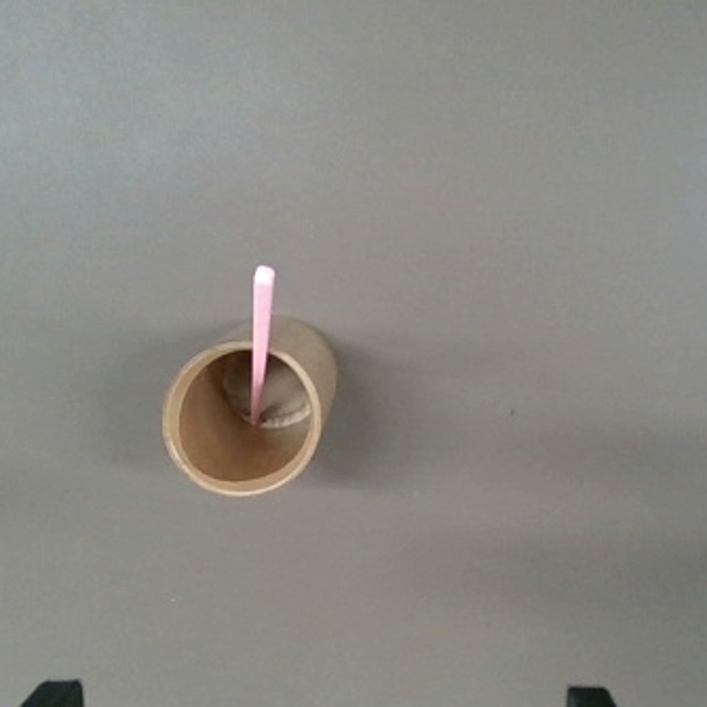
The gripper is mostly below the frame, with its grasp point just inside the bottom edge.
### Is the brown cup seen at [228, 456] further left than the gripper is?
yep

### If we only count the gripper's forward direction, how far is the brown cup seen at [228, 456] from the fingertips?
Roughly 32.0 centimetres.

